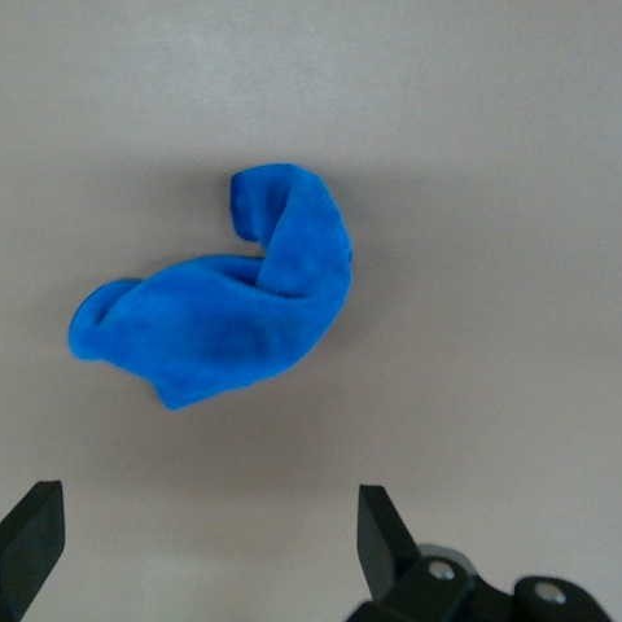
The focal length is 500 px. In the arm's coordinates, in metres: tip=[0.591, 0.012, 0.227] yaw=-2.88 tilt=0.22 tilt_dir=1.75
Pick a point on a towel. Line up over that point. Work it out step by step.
Towel: at (214, 324)
Where the gripper would land: (234, 307)
Error right in the image ~ -0.015 m
Error up in the image ~ -0.013 m
Image right, in the arm's axes = (cos(yaw), sin(yaw)) = (cos(-2.88), sin(-2.88)) = (-0.966, -0.259)
Image up, in the arm's axes = (-sin(yaw), cos(yaw)) = (0.259, -0.966)
Move = error right * image right + error up * image up = -0.015 * (-0.966, -0.259) + (-0.013) * (0.259, -0.966) = (0.011, 0.016) m
New position = tip + move = (0.591, 0.012) + (0.011, 0.016) = (0.602, 0.028) m
Distance to move = sqrt(0.011**2 + 0.016**2) = 0.019 m
Already lined up (within 0.02 m)? 0.019 < 0.02, so yes
